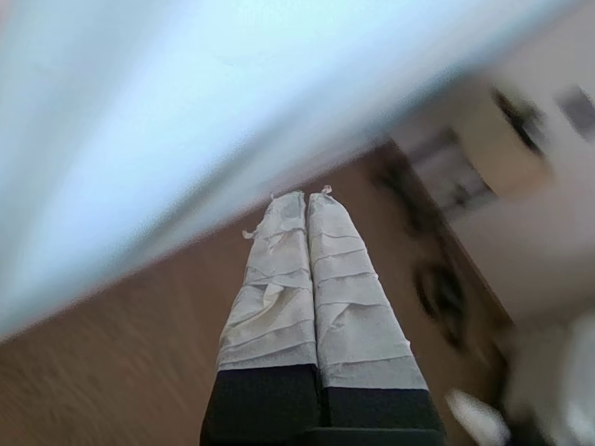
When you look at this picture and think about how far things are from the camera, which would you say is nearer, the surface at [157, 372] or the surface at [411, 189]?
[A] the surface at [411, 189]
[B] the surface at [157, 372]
B
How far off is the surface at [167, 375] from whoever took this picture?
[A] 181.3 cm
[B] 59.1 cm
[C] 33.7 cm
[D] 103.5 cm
D
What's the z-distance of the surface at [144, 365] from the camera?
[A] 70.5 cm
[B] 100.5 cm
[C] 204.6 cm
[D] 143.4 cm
B
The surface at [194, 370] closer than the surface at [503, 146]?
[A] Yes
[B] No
A
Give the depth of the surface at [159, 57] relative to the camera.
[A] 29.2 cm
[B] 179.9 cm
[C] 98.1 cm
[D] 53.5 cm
A
